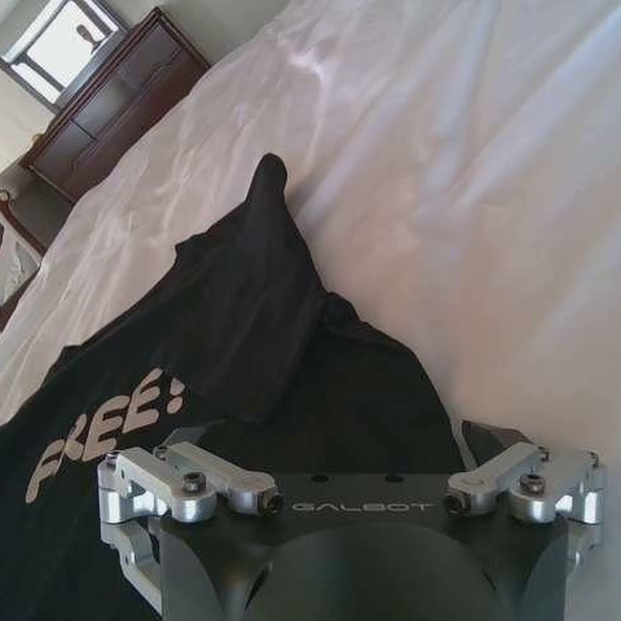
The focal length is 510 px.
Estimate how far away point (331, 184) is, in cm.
40.5
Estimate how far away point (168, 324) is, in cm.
43.6
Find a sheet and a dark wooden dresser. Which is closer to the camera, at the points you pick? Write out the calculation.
Sheet: pixel (514, 180), depth ≈ 26.3 cm
Dark wooden dresser: pixel (154, 67), depth ≈ 261.4 cm
Compare the depths: 26.3 < 261.4
Closer to the camera: sheet
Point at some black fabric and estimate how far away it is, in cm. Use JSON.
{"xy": [238, 342], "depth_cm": 34.4}
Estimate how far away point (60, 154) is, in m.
2.737
